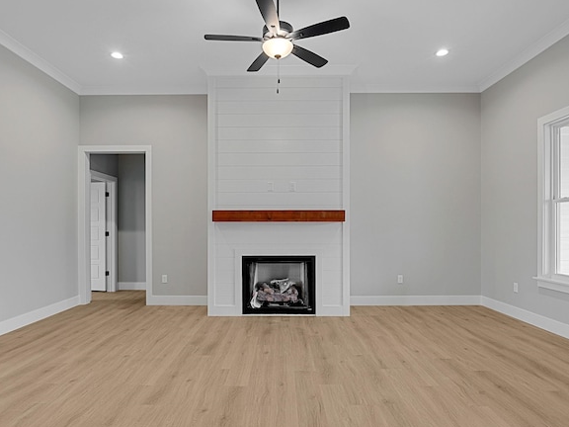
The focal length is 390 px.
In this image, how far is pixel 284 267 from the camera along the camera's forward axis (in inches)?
189

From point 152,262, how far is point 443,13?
4391 millimetres

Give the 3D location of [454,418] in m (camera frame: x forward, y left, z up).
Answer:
(2.18, -0.95, -1.15)

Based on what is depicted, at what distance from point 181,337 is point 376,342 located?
73.4 inches

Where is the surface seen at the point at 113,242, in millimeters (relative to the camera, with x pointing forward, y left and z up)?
(6297, 2819, -481)

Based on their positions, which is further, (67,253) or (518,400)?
(67,253)

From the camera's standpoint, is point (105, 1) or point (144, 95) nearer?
point (105, 1)

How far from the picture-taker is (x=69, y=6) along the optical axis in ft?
10.7

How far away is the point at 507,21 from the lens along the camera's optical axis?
11.9 feet

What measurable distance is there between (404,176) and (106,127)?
13.6ft

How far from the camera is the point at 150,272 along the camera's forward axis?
5.24 metres

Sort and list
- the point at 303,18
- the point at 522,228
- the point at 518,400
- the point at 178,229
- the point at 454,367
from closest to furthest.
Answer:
the point at 518,400
the point at 454,367
the point at 303,18
the point at 522,228
the point at 178,229

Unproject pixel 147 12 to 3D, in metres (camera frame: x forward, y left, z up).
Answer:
(3.39, 1.20, 1.76)

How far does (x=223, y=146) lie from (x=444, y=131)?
9.75 ft

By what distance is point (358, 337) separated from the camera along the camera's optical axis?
147 inches

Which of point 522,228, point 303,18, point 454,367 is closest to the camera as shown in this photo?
point 454,367

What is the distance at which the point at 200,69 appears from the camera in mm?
4680

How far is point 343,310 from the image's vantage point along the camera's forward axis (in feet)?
15.3

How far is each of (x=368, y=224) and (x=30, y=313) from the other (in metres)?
4.19

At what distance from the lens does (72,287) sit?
506 cm

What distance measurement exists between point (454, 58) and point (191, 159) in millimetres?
3455

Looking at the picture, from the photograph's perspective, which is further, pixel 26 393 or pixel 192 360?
pixel 192 360

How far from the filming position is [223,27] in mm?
3712
